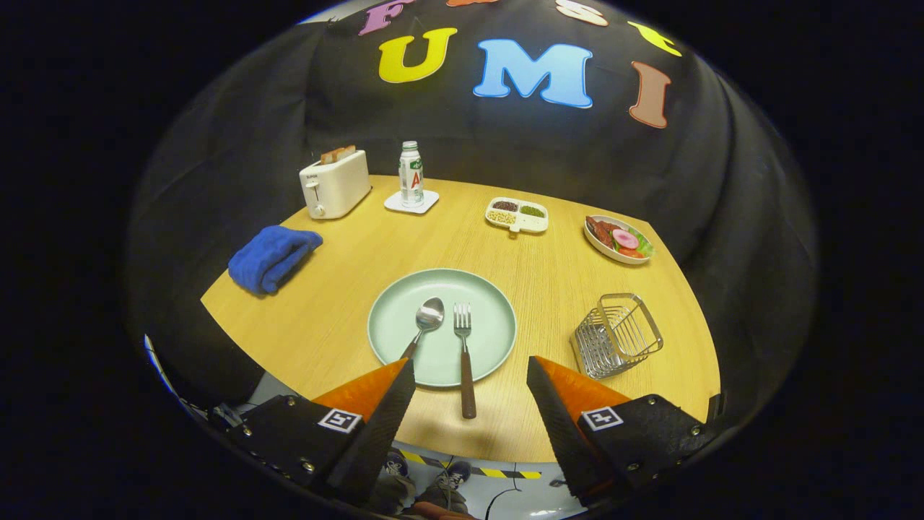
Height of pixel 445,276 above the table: 1.7 cm
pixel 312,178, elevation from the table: 15.5 cm
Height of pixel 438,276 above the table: 1.7 cm
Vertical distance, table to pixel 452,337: 0.0 cm
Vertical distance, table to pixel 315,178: 15.3 cm
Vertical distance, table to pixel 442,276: 1.7 cm
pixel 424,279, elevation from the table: 1.6 cm
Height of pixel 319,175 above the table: 16.2 cm
